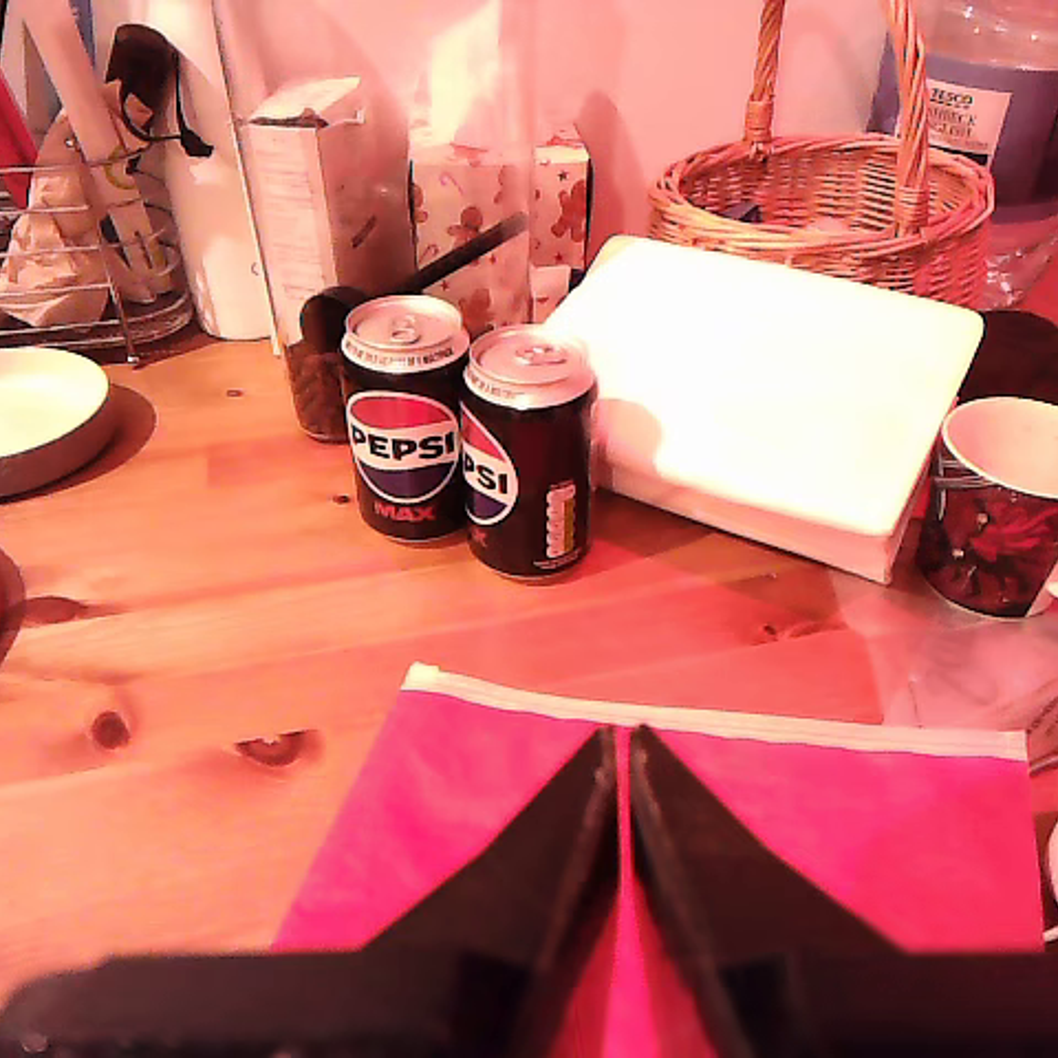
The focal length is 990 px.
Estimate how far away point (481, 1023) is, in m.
0.060
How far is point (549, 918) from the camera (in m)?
0.085
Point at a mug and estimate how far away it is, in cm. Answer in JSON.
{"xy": [1010, 494], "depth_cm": 43.1}
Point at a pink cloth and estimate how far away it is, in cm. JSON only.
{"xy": [918, 838], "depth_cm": 37.1}
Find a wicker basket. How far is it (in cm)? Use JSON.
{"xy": [825, 199], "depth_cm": 68.5}
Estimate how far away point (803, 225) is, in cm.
69.0
